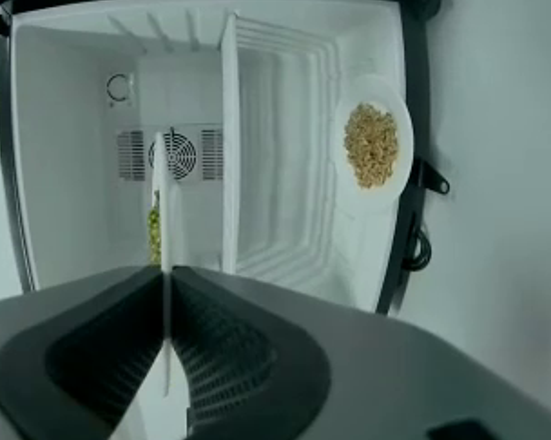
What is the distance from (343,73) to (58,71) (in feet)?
1.27

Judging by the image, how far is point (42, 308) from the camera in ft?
0.20

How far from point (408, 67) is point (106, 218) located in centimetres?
50.3

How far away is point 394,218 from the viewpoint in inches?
12.95

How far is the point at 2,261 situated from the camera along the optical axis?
24.55 inches

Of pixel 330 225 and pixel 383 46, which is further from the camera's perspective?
pixel 330 225

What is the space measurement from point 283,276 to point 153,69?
400 mm

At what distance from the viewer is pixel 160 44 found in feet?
0.98

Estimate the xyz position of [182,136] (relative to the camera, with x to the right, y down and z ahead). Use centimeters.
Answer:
(-15.0, -13.5, 41.9)

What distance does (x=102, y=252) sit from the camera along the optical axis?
42.3 centimetres

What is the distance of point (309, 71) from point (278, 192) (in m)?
0.22

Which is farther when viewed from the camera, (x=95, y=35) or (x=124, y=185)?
(x=124, y=185)

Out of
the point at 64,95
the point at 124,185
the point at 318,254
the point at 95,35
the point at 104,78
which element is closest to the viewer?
the point at 95,35

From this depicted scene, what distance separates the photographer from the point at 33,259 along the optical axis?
24.2 cm

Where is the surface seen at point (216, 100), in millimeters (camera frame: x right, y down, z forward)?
(-89, -194, 415)

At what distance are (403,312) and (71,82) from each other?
56.7 centimetres

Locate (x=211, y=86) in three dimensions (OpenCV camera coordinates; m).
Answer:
(-0.096, -0.217, 0.402)

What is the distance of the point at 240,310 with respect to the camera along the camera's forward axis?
86mm

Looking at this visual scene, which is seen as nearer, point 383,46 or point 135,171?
point 383,46

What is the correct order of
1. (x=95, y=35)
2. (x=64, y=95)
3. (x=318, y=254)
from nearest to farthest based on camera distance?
1. (x=95, y=35)
2. (x=64, y=95)
3. (x=318, y=254)

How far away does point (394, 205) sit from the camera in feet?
1.06

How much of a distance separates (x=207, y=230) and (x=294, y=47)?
13.64 inches

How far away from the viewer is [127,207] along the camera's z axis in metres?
0.45
